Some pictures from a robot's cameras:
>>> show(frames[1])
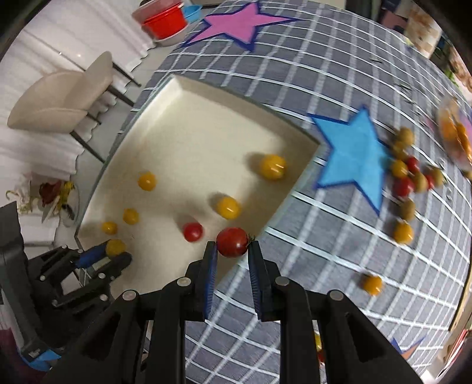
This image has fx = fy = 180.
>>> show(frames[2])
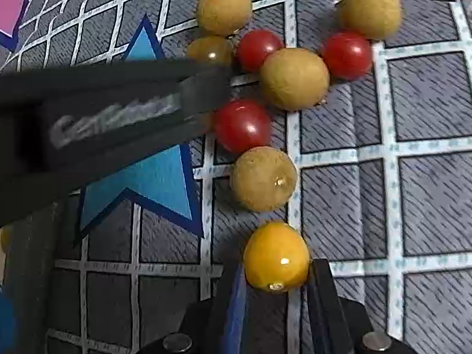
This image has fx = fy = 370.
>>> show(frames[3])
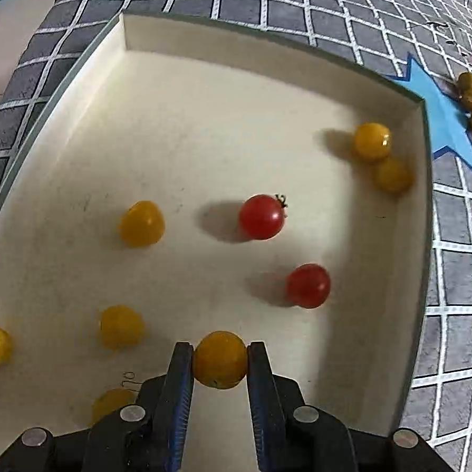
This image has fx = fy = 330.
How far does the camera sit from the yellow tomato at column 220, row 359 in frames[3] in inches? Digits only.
4.4
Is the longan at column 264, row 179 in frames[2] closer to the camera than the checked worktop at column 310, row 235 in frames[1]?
Yes
